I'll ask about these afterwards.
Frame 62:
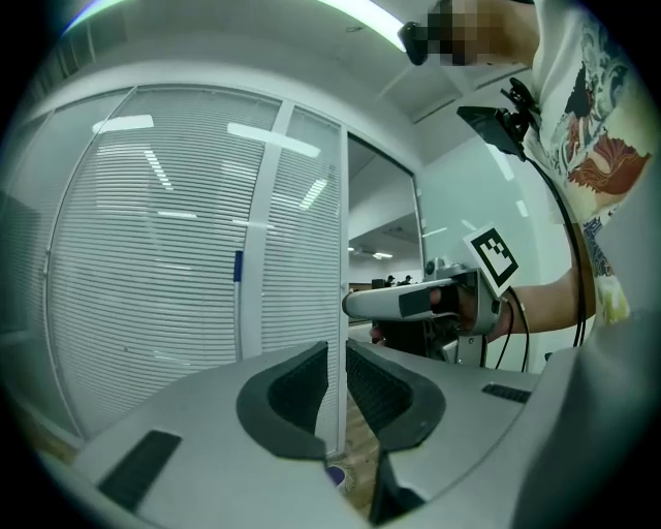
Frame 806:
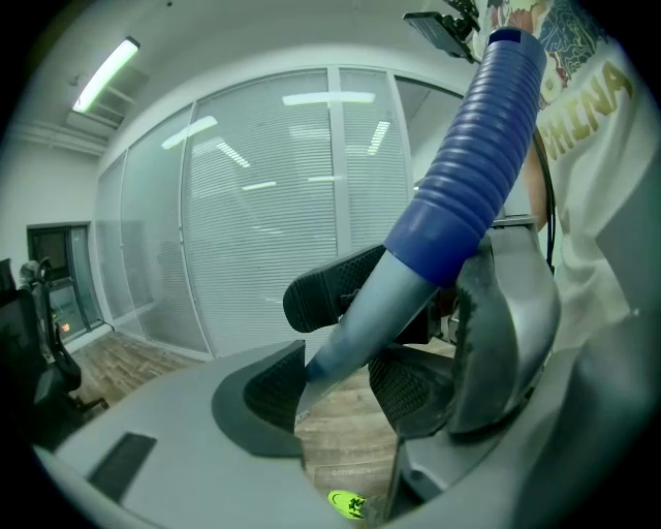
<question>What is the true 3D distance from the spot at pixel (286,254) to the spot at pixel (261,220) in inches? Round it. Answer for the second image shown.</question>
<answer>11 inches.</answer>
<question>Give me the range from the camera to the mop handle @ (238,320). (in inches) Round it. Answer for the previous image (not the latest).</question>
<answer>23 inches.</answer>
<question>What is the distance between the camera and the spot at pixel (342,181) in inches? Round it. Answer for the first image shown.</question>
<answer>38 inches.</answer>
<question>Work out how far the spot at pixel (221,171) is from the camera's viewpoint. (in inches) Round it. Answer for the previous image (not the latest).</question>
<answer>24 inches.</answer>
